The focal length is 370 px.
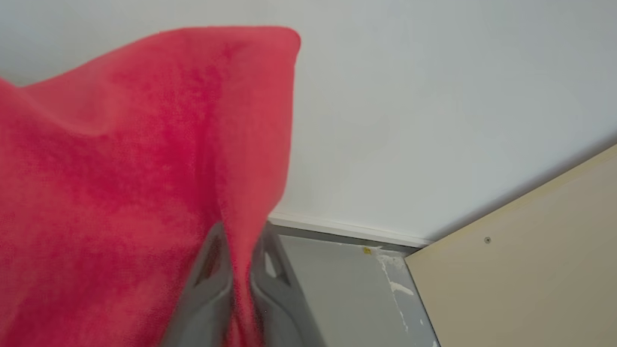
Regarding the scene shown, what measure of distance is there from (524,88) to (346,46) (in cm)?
25.2

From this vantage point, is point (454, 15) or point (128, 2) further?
point (454, 15)

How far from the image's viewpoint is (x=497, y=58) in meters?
0.486

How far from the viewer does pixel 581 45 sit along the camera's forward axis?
48.1cm

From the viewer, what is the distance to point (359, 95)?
1.593ft

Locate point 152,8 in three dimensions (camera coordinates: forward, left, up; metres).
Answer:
(0.350, 0.147, 0.154)

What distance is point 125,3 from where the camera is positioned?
0.340m

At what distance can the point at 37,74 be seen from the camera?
359 mm

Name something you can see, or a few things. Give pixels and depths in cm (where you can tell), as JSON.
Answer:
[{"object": "beige panel", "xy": [602, 299]}, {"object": "pale wall", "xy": [452, 34], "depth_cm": 45.2}]

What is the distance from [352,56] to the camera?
44.3 centimetres

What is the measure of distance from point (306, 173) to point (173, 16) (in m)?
0.289

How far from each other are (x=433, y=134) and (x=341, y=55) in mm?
203

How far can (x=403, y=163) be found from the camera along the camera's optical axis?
603mm

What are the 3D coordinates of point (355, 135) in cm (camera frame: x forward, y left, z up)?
(53.4, -6.2, 5.1)

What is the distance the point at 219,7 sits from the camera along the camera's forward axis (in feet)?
1.201

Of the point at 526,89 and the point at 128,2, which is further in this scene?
the point at 526,89

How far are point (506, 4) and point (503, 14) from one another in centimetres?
1.1
